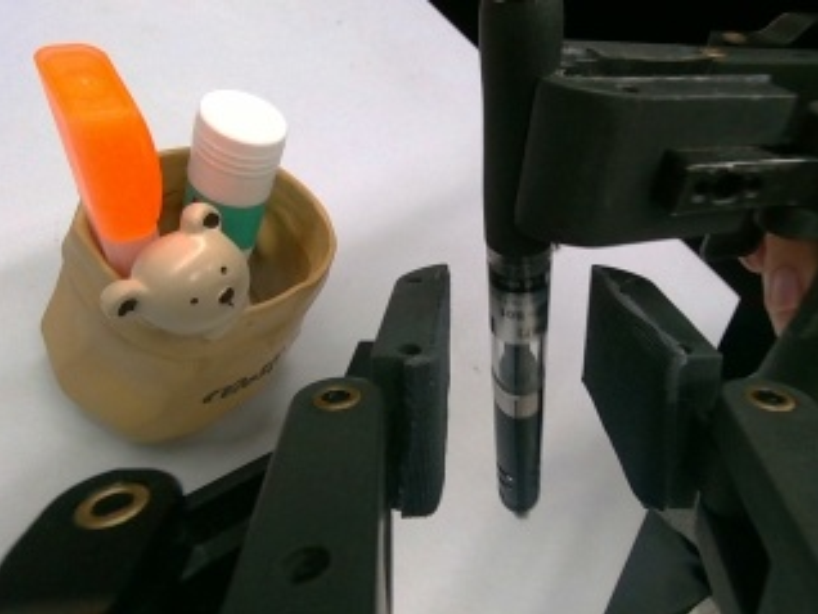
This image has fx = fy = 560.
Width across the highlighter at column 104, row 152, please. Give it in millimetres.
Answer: 17 millimetres
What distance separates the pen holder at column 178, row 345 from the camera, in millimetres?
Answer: 156 millimetres
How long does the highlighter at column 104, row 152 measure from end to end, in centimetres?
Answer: 4.7 centimetres
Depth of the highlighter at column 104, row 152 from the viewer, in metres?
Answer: 0.118 metres
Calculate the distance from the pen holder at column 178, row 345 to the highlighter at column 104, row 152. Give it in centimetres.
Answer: 5.8 centimetres
